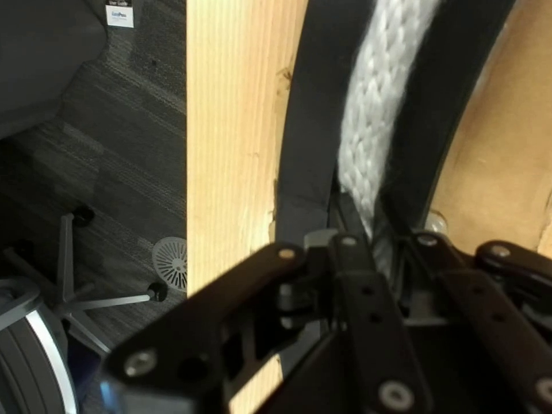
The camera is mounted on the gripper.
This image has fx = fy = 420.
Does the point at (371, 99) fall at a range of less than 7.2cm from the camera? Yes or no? No
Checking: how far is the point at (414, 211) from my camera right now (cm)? 16cm
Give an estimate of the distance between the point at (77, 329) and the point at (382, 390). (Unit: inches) 75in
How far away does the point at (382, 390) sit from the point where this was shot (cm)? 7cm
